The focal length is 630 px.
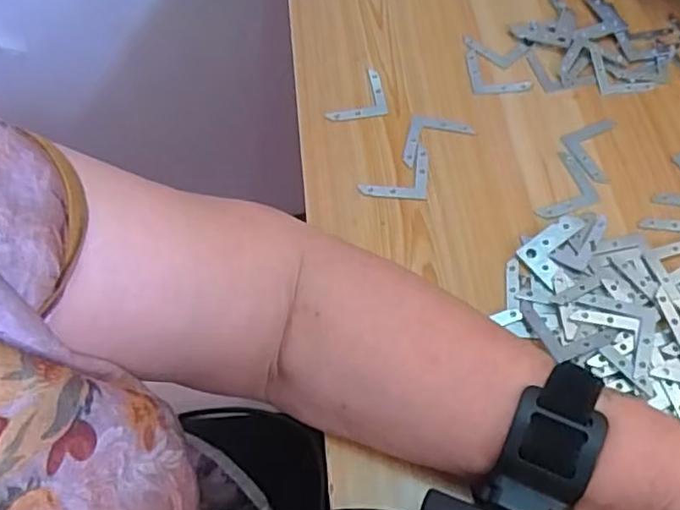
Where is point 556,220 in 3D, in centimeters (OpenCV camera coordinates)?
(13.2, -2.1, 37.0)

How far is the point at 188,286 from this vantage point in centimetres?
25.0

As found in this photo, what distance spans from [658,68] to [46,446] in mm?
445

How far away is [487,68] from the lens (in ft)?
1.48

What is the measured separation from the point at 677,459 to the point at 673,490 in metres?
0.01

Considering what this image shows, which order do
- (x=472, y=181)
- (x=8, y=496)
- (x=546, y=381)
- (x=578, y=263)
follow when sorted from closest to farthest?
(x=8, y=496) < (x=546, y=381) < (x=578, y=263) < (x=472, y=181)

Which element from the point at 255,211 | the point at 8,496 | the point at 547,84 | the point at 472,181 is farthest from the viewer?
the point at 547,84

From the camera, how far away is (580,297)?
1.115ft

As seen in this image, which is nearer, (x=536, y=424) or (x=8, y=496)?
(x=8, y=496)

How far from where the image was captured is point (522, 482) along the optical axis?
0.834 ft

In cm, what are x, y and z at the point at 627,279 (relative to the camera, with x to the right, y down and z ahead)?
(16.7, 1.4, 34.7)

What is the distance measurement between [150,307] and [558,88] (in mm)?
335

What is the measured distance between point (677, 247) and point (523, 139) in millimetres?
121

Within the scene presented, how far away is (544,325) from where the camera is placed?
33.7 centimetres

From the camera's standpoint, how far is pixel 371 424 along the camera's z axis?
0.927ft

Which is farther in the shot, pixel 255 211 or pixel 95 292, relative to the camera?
pixel 255 211

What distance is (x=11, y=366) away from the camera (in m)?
0.18

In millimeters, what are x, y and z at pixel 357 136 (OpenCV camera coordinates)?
(12, -79, 420)

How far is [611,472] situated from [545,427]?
0.03m

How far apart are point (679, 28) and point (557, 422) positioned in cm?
37.5

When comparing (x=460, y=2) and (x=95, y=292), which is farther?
(x=460, y=2)

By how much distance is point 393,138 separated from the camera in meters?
0.42

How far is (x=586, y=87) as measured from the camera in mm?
433
